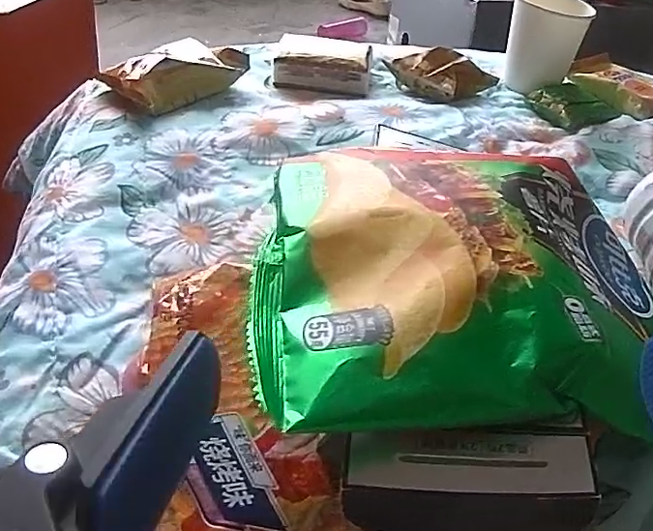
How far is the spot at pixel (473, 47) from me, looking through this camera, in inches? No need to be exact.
42
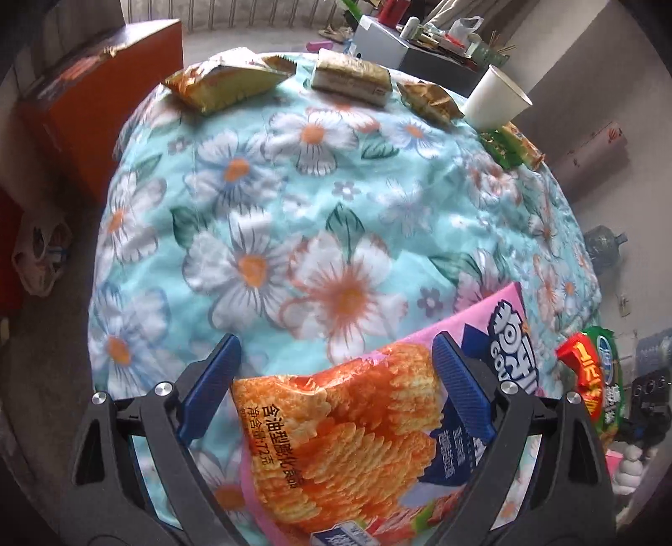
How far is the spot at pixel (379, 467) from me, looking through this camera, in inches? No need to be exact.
3
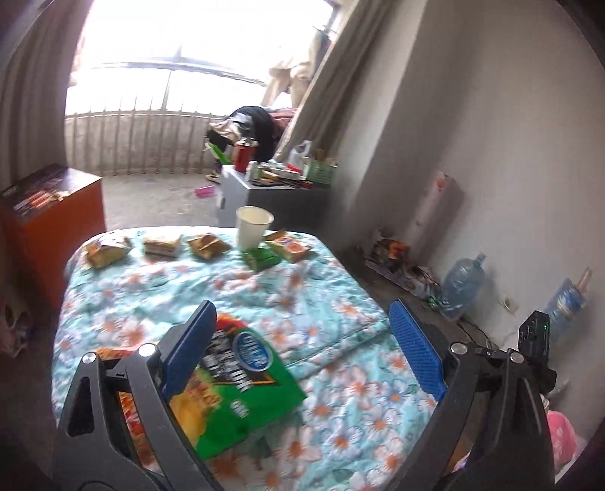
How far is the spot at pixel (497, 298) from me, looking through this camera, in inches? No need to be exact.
48
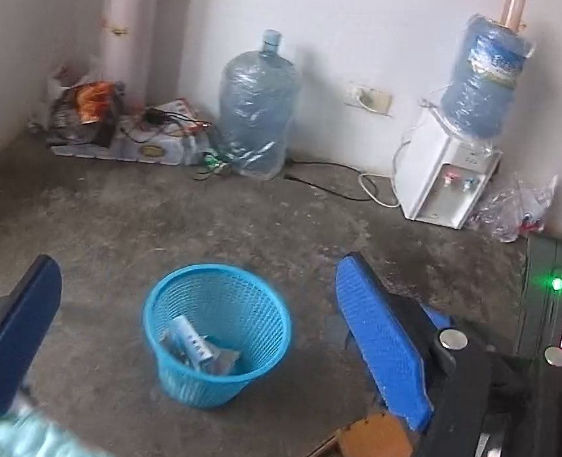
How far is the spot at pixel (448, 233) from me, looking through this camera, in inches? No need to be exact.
59
